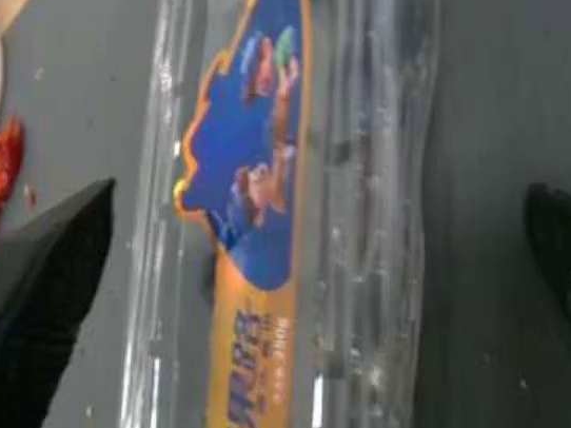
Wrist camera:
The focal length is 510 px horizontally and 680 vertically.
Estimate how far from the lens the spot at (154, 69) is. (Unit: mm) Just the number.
259
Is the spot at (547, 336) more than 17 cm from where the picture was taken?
Nope
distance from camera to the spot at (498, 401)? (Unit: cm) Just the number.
12.6
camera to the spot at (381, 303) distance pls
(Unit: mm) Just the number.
141
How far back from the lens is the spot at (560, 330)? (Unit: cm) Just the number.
11.9
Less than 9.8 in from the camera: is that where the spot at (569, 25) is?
Yep
